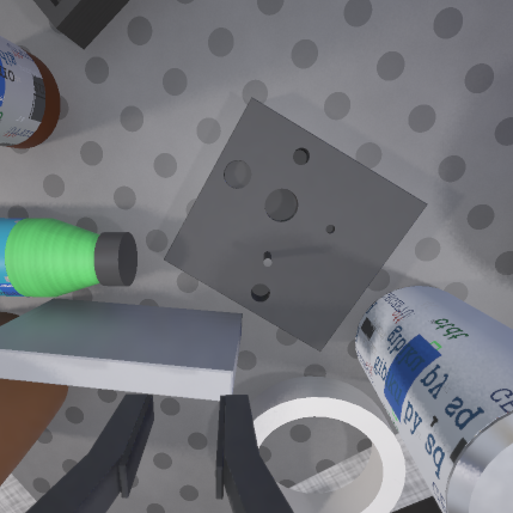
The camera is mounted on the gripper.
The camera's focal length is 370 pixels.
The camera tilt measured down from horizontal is 80°.
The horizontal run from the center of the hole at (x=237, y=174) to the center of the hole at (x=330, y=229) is 6 cm.
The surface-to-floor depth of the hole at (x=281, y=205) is 1 cm.
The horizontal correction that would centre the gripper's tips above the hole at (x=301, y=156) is 10 cm.
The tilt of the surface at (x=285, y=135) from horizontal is 0°.
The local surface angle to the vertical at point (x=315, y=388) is 0°.
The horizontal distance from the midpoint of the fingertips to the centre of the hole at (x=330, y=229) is 8 cm.
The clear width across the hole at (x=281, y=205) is 2 cm.
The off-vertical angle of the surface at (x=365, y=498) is 1°.
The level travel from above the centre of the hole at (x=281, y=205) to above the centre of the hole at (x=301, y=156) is 3 cm.
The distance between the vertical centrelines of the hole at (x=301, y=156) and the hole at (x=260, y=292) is 8 cm.
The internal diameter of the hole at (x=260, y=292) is 1 cm.
